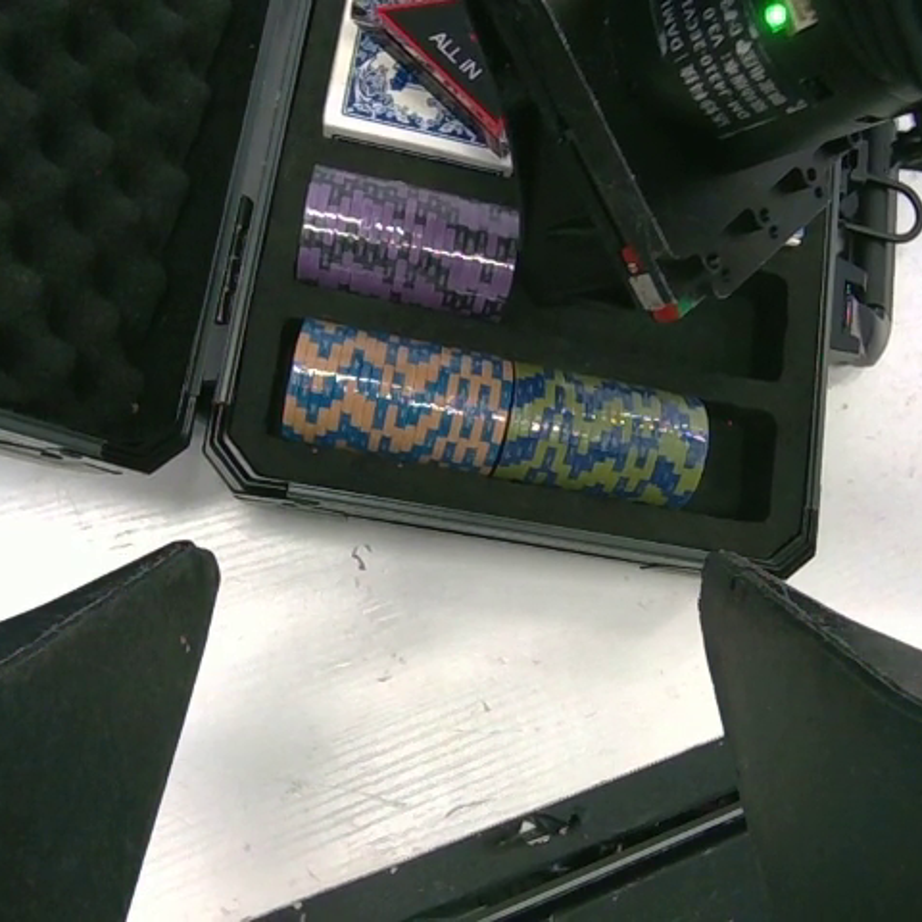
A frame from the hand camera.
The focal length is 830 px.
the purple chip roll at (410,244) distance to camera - 25.9 cm
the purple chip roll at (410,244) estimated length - 6.6 cm
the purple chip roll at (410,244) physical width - 3.6 cm
